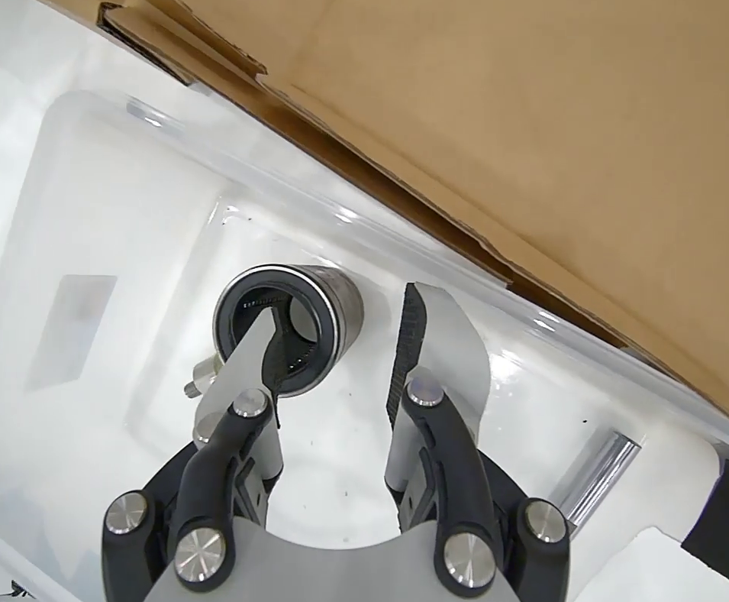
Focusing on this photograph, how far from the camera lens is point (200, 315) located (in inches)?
8.65

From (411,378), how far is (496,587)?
0.140ft

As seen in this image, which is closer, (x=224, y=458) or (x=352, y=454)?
(x=224, y=458)

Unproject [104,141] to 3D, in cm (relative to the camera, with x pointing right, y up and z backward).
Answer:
(-10.1, 6.1, -13.7)

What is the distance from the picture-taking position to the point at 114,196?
0.507 feet

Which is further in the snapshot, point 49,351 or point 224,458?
point 49,351

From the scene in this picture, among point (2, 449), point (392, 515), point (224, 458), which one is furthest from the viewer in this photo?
point (392, 515)

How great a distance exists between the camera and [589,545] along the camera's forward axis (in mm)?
196

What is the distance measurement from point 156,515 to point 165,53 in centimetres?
13.5

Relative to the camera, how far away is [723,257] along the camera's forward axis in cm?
12.7

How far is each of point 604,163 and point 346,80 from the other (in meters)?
0.105

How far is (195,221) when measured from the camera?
21.0cm

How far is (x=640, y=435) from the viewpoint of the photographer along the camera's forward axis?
0.617 feet

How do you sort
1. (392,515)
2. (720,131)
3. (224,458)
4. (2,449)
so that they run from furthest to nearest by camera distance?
(392,515) > (2,449) > (720,131) > (224,458)

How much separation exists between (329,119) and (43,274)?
0.425ft

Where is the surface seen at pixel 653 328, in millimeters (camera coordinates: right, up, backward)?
(104, -11, -133)

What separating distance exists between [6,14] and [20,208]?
0.703 feet

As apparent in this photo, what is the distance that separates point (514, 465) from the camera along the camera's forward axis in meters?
0.201

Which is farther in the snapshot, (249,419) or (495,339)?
(495,339)

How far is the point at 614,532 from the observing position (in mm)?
194

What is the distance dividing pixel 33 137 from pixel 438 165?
0.257m

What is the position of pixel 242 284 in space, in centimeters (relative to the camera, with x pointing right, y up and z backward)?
(-4.4, 0.5, -12.6)

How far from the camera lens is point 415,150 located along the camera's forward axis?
0.484ft
